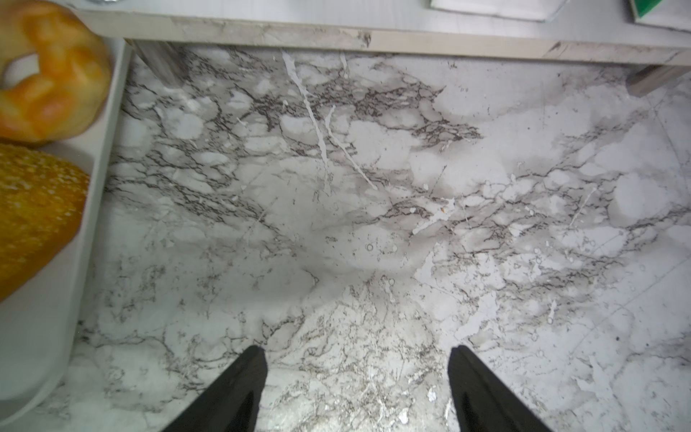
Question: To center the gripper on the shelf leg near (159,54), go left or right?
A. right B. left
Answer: B.

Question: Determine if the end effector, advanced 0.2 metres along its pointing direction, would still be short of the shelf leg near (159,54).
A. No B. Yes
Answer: A.

